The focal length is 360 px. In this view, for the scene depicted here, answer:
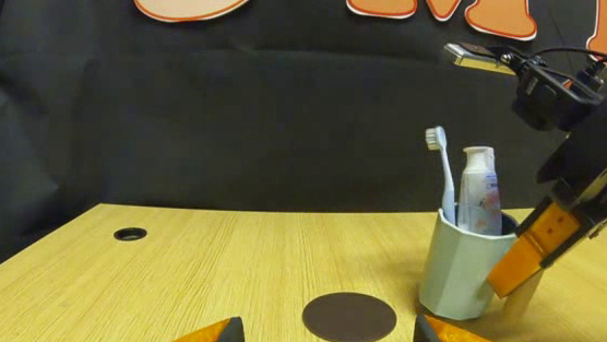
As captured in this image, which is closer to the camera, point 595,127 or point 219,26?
point 595,127

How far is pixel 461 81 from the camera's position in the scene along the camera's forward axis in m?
0.58

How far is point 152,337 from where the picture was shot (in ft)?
0.91

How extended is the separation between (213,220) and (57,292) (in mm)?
329

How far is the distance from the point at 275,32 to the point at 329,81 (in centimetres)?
13.6

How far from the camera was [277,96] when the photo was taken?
23.44 inches

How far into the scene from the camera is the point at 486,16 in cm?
52.7

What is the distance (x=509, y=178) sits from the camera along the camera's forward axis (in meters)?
0.64

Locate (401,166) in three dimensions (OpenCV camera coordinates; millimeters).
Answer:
(183, -10, 635)

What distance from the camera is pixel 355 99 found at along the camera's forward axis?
1.952 feet

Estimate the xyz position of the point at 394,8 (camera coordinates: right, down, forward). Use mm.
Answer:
(153, -323, 532)

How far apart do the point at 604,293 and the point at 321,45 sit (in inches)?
24.59

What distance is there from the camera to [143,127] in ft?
2.02

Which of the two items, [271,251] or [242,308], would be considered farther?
[271,251]

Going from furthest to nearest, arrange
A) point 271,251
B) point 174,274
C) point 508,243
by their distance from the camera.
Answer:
point 271,251 > point 174,274 > point 508,243

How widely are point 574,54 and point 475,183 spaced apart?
0.56 metres

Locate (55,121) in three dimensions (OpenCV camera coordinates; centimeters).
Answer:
(-50.6, -11.3, 57.2)

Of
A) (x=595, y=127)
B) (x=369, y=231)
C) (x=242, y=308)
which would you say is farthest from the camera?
(x=369, y=231)

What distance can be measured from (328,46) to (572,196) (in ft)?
1.59

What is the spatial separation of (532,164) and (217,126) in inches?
25.43

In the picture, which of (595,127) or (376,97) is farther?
(376,97)

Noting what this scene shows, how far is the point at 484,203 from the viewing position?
0.945ft

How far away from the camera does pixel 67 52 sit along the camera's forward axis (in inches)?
21.57
